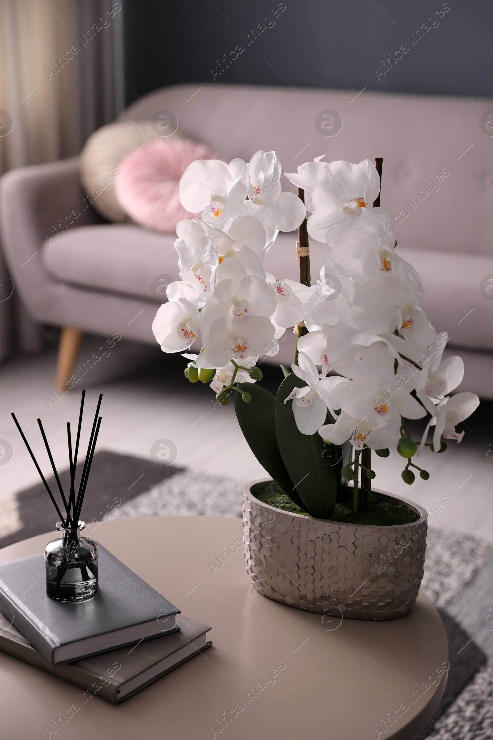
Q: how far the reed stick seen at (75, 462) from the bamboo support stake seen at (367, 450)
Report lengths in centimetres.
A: about 38 cm
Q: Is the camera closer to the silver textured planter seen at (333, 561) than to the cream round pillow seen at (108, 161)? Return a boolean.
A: true
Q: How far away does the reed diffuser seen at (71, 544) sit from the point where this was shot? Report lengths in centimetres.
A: about 146 cm
